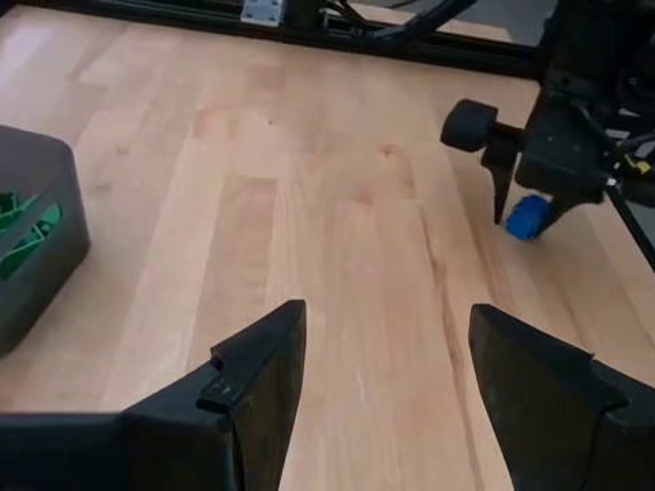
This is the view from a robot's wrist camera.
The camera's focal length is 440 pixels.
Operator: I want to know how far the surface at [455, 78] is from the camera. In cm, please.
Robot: About 62.5 cm
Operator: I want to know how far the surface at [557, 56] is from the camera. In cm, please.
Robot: About 32.5 cm
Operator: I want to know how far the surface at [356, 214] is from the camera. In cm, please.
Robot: About 41.9 cm
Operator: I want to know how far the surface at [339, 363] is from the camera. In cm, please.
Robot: About 31.6 cm
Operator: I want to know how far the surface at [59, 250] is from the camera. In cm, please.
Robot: About 31.2 cm
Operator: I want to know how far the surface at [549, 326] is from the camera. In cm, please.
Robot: About 35.9 cm
